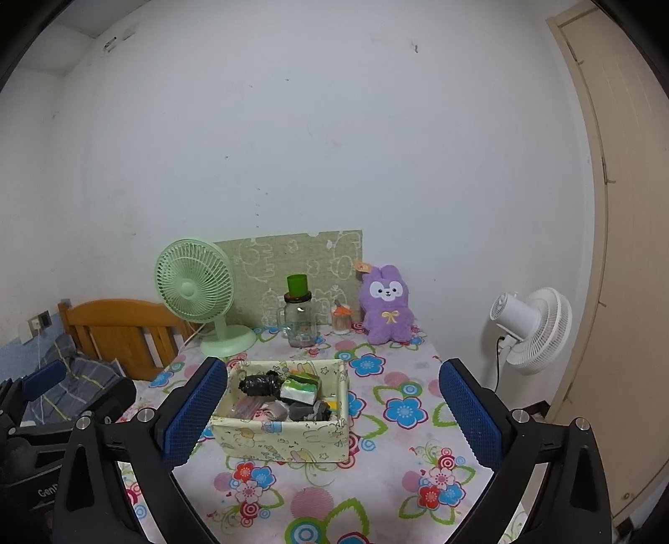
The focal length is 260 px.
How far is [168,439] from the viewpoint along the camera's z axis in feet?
0.184

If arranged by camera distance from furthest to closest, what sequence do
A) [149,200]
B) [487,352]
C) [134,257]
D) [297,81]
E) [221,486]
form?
[487,352], [134,257], [149,200], [297,81], [221,486]

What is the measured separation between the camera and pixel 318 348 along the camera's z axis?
2.149 ft

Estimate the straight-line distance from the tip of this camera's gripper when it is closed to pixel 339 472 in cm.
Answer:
28.7

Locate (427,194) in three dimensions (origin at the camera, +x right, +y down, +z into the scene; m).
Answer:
(0.280, -0.271, 0.687)

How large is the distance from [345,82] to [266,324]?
79.8cm

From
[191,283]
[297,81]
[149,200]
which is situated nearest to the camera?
[191,283]

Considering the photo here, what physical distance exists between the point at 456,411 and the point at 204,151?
2.785 ft

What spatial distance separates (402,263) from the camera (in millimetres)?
748

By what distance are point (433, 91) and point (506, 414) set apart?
0.870 metres

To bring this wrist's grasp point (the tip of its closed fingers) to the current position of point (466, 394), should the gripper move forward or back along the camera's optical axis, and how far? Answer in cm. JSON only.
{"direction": "back", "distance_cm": 4.9}

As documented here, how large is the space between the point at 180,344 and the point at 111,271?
16.55 inches

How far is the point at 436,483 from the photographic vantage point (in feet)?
0.842

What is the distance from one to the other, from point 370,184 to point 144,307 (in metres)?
0.874

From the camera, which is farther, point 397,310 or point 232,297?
point 397,310

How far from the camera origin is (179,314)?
0.570 metres

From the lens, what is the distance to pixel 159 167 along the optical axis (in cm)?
64.5

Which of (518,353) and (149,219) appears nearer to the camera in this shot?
(518,353)

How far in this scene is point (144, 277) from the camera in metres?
0.753

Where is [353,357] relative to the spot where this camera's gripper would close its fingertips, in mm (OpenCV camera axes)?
(50, 134, 473)

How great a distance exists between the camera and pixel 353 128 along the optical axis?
0.632 meters

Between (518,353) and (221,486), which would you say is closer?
(221,486)

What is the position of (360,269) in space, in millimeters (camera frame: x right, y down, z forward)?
(79, -49, 729)

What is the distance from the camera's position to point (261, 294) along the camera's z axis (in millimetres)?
778

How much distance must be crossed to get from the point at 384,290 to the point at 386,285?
0.70 inches

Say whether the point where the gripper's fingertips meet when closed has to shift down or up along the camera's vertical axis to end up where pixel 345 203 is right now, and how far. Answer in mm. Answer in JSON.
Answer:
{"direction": "up", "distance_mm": 272}

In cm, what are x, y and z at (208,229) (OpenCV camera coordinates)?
(-38.2, -17.5, 71.6)
